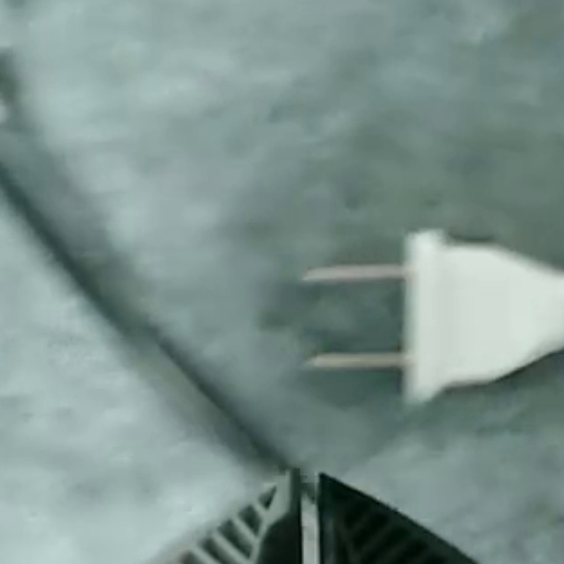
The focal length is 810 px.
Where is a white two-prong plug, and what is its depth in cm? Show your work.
Pixel: (492, 311)
Endpoints: (472, 244), (506, 375)
Apparent size = sqrt((506 - 472)**2 + (375 - 244)**2) = 135 px
True size ~ 2.0 cm
Depth = focal length * true size / apparent size = 810 * 2.0 / 135 = 12.0 cm
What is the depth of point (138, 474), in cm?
13.5
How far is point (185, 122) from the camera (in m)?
0.123
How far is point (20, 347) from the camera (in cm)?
13.1
